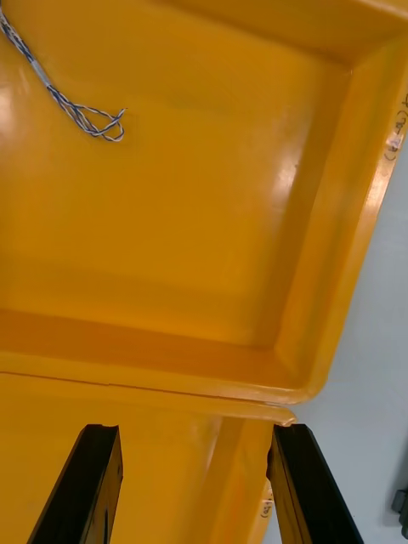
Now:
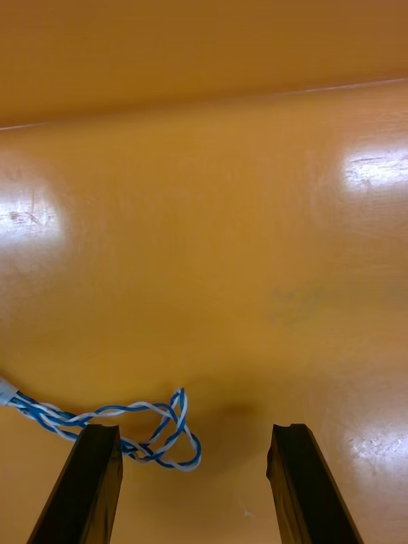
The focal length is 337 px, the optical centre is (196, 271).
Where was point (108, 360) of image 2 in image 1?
[95, 92]
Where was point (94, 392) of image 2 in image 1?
[84, 105]
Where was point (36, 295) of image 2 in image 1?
[75, 51]
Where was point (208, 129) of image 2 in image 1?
[165, 14]
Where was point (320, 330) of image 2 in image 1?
[185, 114]
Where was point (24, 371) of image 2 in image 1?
[57, 82]
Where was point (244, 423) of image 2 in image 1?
[143, 144]
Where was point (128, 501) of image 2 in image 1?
[81, 164]
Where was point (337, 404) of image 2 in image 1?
[183, 151]
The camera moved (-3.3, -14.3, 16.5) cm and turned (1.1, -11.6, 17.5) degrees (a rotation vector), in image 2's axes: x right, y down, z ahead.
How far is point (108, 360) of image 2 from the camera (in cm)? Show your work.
Match in image 1: (95, 92)
Lens distortion: small
With the camera's turn undone = (95, 92) rotated by (-1.1, 11.6, -17.5) degrees = (121, 135)
Disparity in y = 135 - 360 = -225 px
Pixels from centre = 135 - 271 = -136 px
Depth = (focal length * move down - pixels from centre * move ahead) / disparity = (337 * (-14.3) - (-136) * 16.5) / (-225) = (-4819.1 - (-2244)) / (-225) = -2575.1 / (-225) = 11.4 cm
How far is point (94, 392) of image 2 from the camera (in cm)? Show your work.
Match in image 1: (84, 105)
Lens distortion: small
With the camera's turn undone = (84, 105) rotated by (-1.1, 11.6, -17.5) degrees = (115, 151)
Disparity in y = 151 - 392 = -241 px
Pixels from centre = 151 - 271 = -120 px
Depth = (focal length * move down - pixels from centre * move ahead) / disparity = (337 * (-14.3) - (-120) * 16.5) / (-241) = (-4819.1 - (-1980)) / (-241) = -2839.1 / (-241) = 11.8 cm
